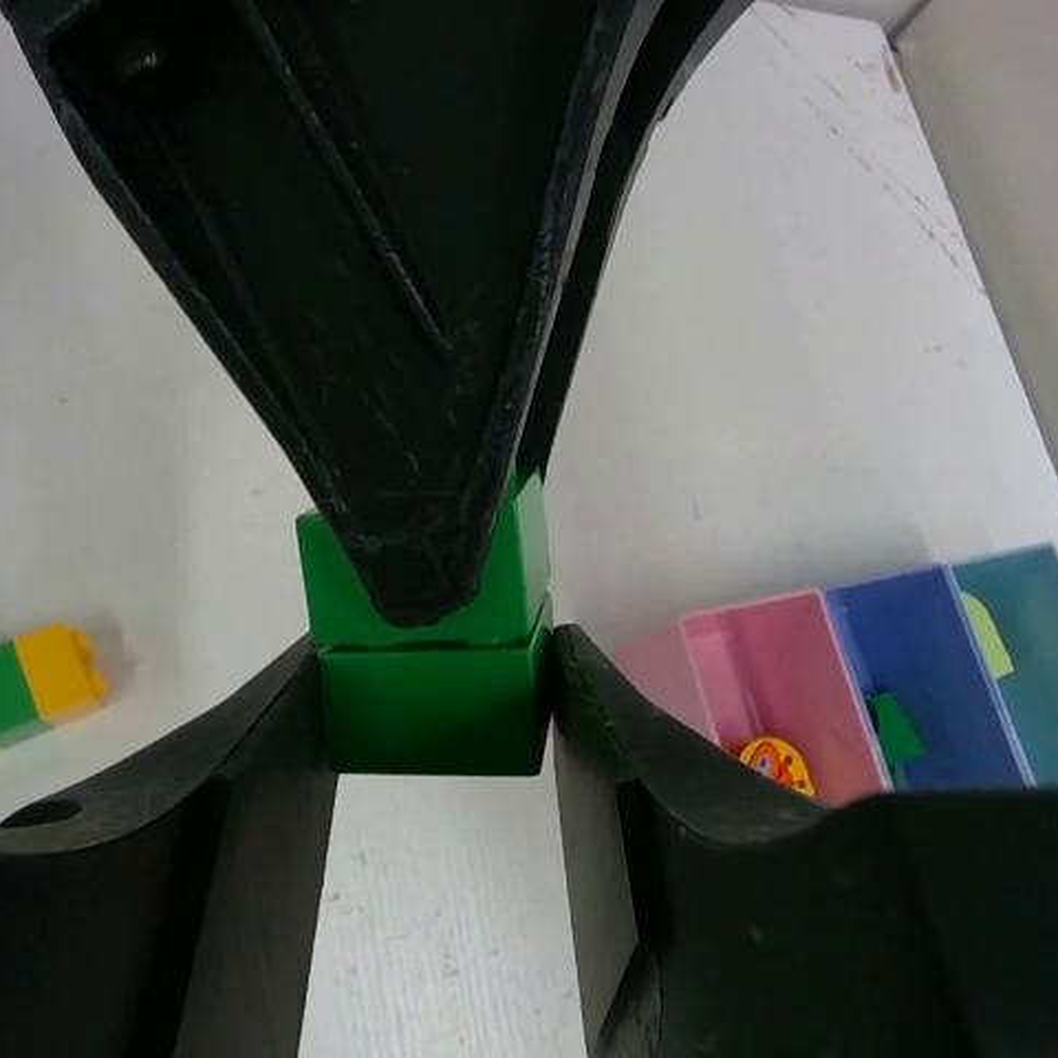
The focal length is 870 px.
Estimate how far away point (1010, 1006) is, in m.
0.030
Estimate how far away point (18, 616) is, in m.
0.351
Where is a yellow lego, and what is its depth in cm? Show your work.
Position in the image: (56, 655)
Endpoints: (46, 626), (78, 716)
Span in pixels = sqrt((78 - 46)^2 + (716 - 626)^2) = 96 px
Actual span: about 3.5 cm
Depth = focal length * actual span / span in pixels = 870 * 3.5 / 96 = 31.7 cm
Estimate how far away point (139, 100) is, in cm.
9.5
